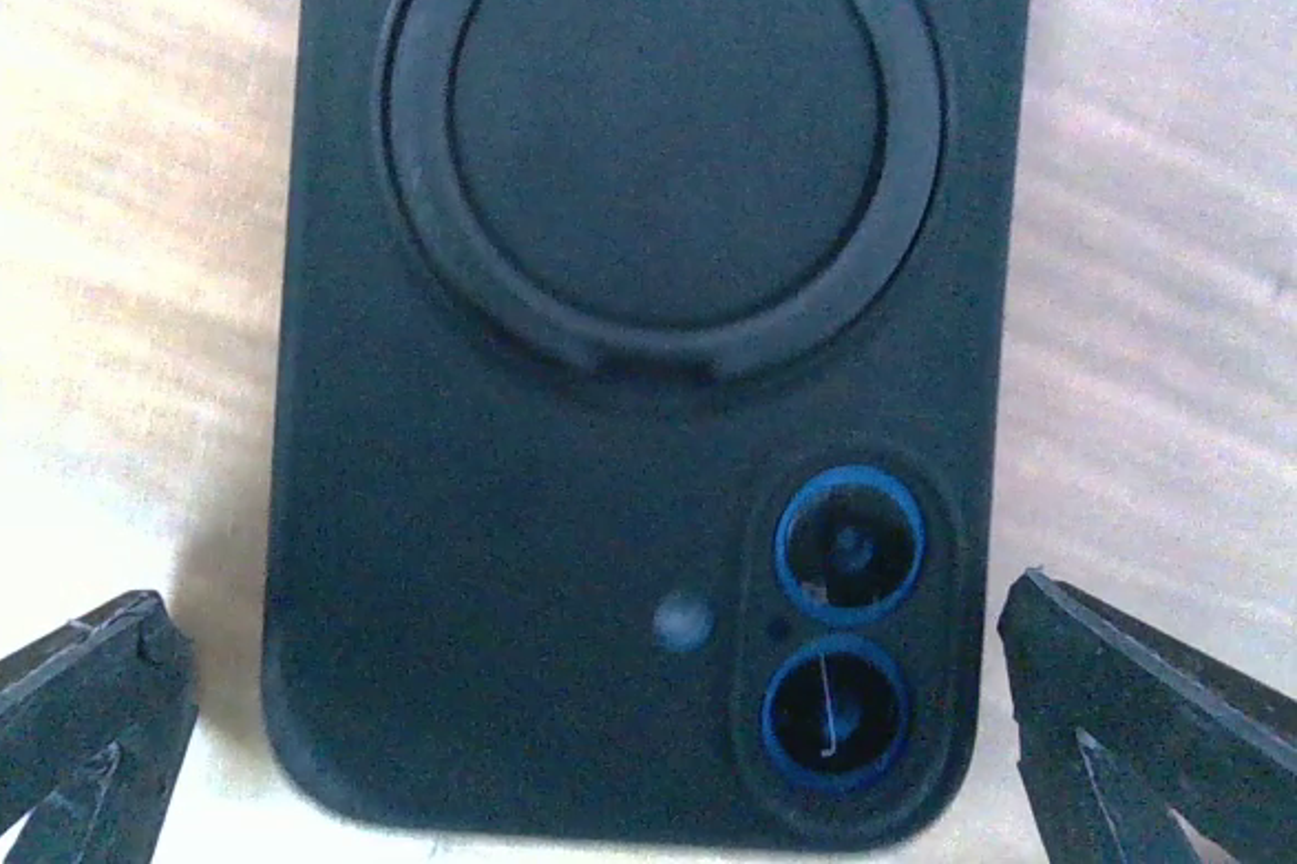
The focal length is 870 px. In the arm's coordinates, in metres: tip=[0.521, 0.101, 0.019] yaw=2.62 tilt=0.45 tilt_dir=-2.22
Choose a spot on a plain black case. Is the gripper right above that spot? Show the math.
Plain black case: at (489, 511)
Where the gripper would land: (597, 634)
Error right in the image ≈ -0.011 m
Error up in the image ≈ 0.015 m
Image right, in the arm's axes = (cos(yaw), sin(yaw)) = (cos(2.62), sin(2.62)) = (-0.867, 0.498)
Image up, in the arm's axes = (-sin(yaw), cos(yaw)) = (-0.498, -0.867)
Move = error right × image right + error up × image up = -0.011 × (-0.867, 0.498) + 0.015 × (-0.498, -0.867) = (0.002, -0.018) m
Target = tip + move = (0.521, 0.101) + (0.002, -0.018) = (0.523, 0.083) m
Distance to move = √(0.002² + (-0.018)²) = 0.018 m
Lined up (within 0.02 m)? 0.018 < 0.02, so yes
